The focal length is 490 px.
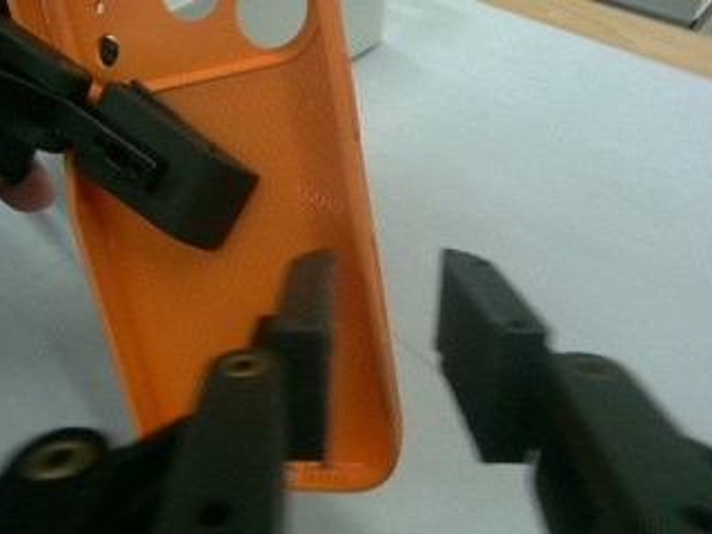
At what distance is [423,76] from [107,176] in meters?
0.303

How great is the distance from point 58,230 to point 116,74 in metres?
0.206

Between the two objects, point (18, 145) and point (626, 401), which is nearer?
point (626, 401)

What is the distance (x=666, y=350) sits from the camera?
22.7cm

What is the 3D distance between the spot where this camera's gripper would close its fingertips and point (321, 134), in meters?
0.041

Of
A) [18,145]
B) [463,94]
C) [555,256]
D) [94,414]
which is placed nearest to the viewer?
[18,145]

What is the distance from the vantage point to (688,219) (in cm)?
27.3

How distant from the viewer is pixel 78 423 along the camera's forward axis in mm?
220

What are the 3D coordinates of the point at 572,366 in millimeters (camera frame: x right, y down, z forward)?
(32, 14, 71)

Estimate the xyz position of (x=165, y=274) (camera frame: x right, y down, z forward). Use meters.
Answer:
(-0.054, 0.002, 0.135)

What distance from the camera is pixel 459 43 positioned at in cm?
39.0

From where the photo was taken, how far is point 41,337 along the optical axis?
24.7cm

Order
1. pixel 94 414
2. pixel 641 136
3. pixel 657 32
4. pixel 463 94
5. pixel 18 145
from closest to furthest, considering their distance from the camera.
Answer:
pixel 18 145 < pixel 94 414 < pixel 641 136 < pixel 463 94 < pixel 657 32

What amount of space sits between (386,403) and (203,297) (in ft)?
0.191

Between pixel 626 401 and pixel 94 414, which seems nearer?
pixel 626 401

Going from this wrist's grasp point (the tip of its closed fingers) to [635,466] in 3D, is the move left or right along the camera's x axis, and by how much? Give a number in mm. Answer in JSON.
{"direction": "right", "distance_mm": 24}

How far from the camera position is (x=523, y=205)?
0.933 feet

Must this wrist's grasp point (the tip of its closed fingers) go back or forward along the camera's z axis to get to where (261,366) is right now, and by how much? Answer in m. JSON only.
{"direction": "back", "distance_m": 0.043}

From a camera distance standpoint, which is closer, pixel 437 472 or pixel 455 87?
pixel 437 472

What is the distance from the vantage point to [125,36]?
0.124 m

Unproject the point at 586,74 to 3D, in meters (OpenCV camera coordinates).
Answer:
(0.168, -0.141, 0.357)

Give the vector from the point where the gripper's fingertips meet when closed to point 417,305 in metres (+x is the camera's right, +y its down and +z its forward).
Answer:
(0.026, 0.013, 0.135)

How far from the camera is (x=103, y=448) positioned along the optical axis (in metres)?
0.059

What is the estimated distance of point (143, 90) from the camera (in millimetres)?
122

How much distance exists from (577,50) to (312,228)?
1.142ft

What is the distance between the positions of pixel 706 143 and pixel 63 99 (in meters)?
0.352

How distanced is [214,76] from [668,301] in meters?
0.236
